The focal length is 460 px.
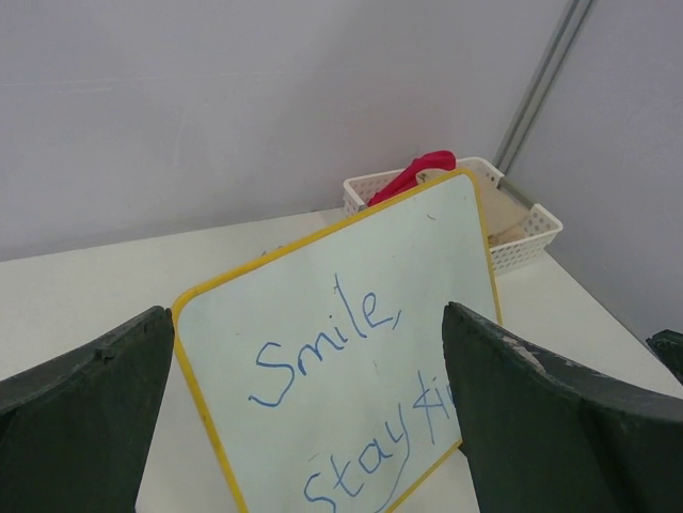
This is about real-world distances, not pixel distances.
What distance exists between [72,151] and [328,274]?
1.317 ft

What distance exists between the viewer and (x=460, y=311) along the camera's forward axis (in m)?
0.136

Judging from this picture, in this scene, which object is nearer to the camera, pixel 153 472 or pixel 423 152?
pixel 153 472

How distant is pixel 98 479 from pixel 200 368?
22.0 centimetres

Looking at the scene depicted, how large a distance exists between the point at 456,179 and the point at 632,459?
42.8cm

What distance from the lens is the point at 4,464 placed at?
6.3 centimetres

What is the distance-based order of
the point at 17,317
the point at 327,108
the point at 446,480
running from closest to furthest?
the point at 446,480
the point at 17,317
the point at 327,108

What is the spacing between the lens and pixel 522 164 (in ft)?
2.985

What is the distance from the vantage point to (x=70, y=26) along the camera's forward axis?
46.8 cm

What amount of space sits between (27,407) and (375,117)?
0.715 metres

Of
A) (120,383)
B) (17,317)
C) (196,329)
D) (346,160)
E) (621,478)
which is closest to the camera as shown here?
(621,478)

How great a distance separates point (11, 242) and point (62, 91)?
23.2cm

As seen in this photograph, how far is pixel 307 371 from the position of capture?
36.5cm

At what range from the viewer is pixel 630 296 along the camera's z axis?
2.528 feet

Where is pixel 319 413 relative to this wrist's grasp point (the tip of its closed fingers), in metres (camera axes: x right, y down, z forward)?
(-0.007, 0.108, 0.226)

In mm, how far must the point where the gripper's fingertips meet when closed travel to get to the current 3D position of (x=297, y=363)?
219

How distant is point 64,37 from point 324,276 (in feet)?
1.282

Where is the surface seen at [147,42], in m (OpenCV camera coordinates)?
(-0.222, -0.246, 0.513)

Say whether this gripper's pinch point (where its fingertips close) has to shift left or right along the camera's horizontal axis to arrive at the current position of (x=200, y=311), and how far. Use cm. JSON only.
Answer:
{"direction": "left", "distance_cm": 8.3}

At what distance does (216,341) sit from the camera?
1.025 feet

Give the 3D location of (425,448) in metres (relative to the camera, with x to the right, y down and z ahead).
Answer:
(0.083, 0.191, 0.462)

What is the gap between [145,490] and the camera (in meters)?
0.428

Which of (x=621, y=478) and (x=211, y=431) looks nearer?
(x=621, y=478)

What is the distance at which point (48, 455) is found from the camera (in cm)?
7.4

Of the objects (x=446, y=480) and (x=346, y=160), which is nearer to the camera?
(x=446, y=480)

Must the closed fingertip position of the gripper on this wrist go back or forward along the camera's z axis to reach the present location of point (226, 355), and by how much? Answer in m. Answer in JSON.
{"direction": "forward", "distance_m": 0.170}

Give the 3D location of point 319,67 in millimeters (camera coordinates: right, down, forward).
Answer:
(-31, -260, 634)
